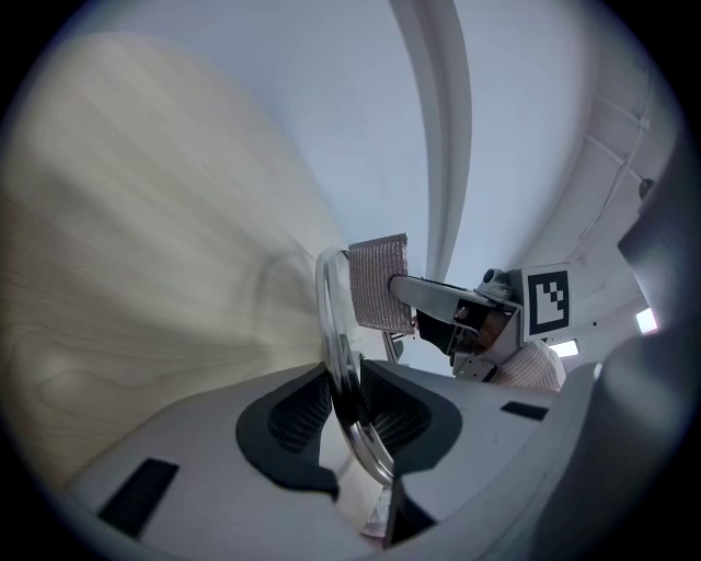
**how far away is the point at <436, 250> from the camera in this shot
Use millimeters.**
1416 mm

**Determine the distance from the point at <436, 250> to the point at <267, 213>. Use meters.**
1.530 m

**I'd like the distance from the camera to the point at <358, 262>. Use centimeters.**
20.5 cm

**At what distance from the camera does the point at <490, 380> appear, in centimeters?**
11.4 cm

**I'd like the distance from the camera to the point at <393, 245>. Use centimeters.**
18.4 cm

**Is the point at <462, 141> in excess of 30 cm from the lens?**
Yes

